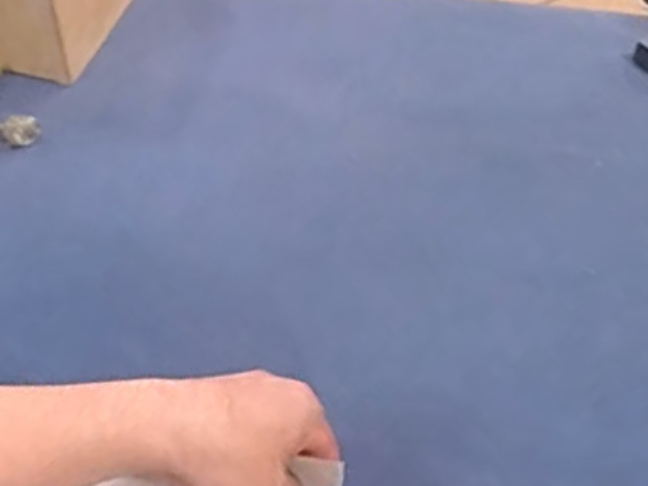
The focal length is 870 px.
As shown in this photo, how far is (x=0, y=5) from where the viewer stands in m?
0.765

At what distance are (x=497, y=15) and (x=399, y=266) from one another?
34.1cm

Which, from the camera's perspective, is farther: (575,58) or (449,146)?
(575,58)

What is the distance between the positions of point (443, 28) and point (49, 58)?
393mm

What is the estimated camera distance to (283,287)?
0.680m

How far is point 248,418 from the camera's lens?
1.541ft

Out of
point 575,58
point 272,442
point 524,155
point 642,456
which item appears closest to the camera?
point 272,442

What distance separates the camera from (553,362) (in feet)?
2.143

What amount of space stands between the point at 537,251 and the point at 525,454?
172mm

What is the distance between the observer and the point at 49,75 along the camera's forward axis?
80.9 cm

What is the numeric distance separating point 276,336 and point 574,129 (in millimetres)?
346

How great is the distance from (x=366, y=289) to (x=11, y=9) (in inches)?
16.35

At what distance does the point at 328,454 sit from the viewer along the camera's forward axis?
1.696 ft

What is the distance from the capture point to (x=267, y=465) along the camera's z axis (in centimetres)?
47.1

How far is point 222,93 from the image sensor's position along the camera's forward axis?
2.661 ft

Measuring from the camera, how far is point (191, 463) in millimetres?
449

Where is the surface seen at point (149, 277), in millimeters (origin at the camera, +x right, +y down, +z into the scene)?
(-137, 25, 677)

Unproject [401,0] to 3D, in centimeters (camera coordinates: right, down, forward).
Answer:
(8.0, -25.6, 89.6)

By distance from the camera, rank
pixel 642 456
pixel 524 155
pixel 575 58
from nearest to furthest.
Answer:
pixel 642 456
pixel 524 155
pixel 575 58

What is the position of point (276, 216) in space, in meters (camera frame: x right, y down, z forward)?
(-0.041, -0.024, 0.731)

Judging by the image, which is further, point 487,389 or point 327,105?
point 327,105

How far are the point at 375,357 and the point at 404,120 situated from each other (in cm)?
24.3

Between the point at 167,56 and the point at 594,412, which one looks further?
the point at 167,56
